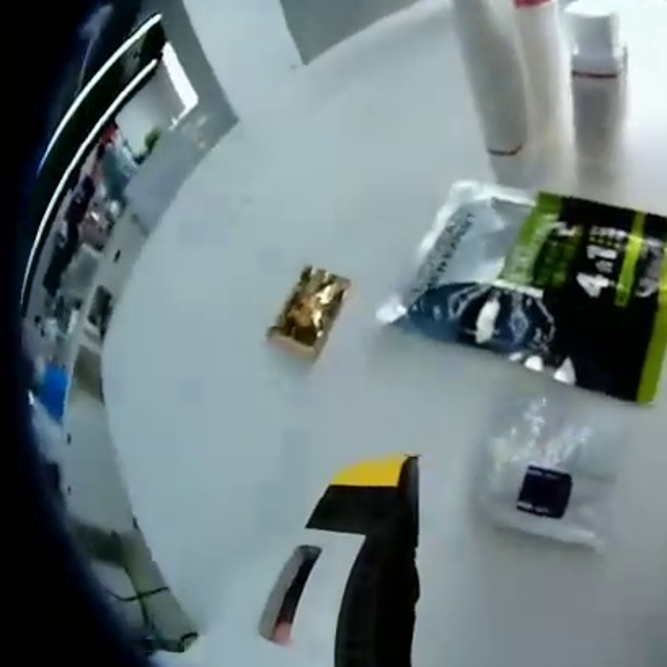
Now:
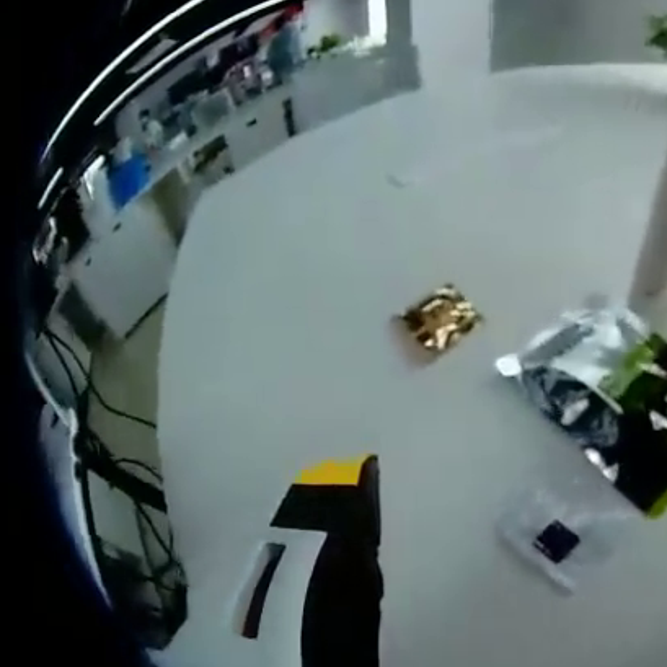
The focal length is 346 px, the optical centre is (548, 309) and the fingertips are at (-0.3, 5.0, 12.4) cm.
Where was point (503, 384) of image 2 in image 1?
[393, 332]
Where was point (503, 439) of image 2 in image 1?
[426, 395]
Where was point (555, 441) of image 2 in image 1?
[483, 367]
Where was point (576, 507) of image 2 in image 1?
[547, 437]
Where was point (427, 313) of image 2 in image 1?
[295, 308]
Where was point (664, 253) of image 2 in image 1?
[503, 93]
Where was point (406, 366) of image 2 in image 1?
[294, 371]
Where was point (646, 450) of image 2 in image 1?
[595, 328]
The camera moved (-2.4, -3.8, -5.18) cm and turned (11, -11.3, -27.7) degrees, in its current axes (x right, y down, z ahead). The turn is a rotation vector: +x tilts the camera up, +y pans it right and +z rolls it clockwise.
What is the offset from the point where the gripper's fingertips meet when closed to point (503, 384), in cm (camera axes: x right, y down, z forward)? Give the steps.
Match in image 1: (393, 332)
Lens distortion: too large to triangulate
Depth by eye: about 24.8 cm
Right of the camera: about -3.4 cm
Down from the camera: about 5.5 cm
Offset = (right, down, depth) - fingertips = (-3.4, 5.5, 24.8) - (-0.3, 5.0, 12.4) = (-3.1, 0.5, 12.4) cm
Would the fingertips close on that exact spot? no
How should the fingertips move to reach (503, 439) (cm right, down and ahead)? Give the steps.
Match in image 1: (426, 395)
Lens distortion: too large to triangulate
Depth by eye: about 22.1 cm
Right of the camera: about -3.1 cm
Down from the camera: about 8.8 cm
Offset = (right, down, depth) - fingertips = (-3.1, 8.8, 22.1) - (-0.3, 5.0, 12.4) = (-2.8, 3.8, 9.7) cm
Would the fingertips close on that exact spot? no
